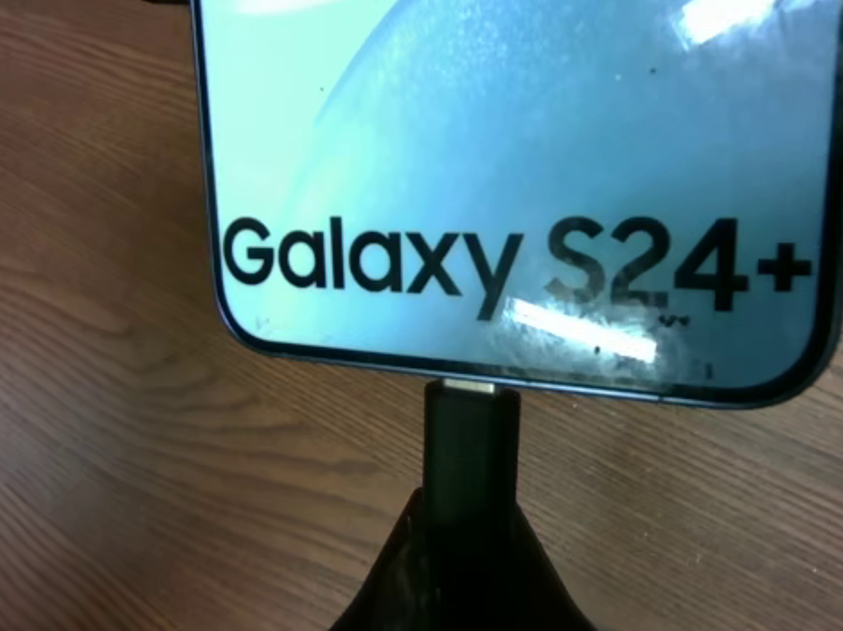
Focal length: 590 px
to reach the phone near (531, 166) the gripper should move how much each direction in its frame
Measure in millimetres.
6 right; 58 up; 9 back

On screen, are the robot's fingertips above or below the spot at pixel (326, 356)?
below

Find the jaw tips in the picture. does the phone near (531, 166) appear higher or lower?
higher

